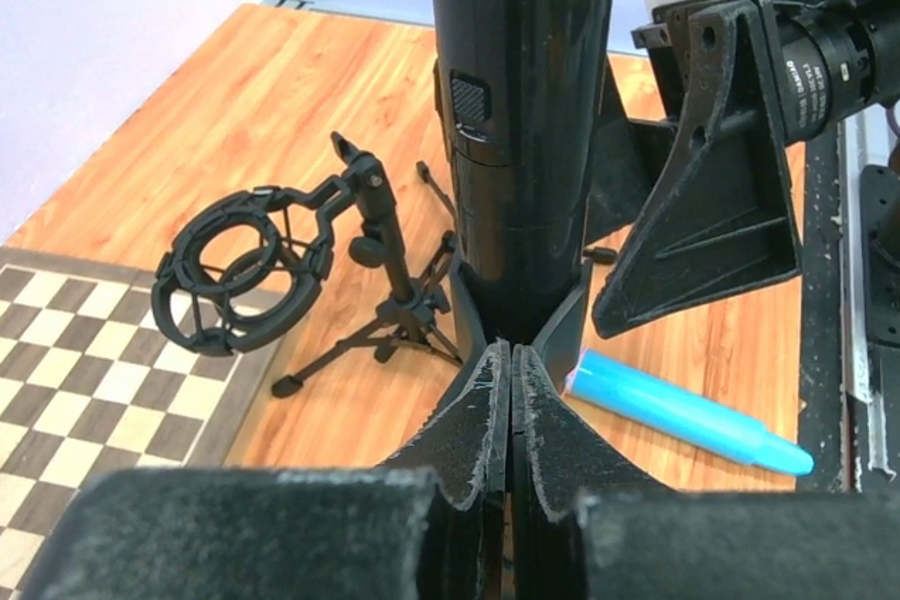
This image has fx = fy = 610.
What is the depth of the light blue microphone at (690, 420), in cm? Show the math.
Physical size ≈ 3.4 cm
Edge pixels: (682, 440), (701, 394)
Size in pixels = √((701 - 682)² + (440 - 394)²) = 50 px
Depth = focal length · physical size / size in pixels = 610 · 3.4 / 50 = 41.5 cm
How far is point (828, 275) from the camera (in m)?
0.526
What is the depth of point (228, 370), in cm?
45.0
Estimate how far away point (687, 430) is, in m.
0.415
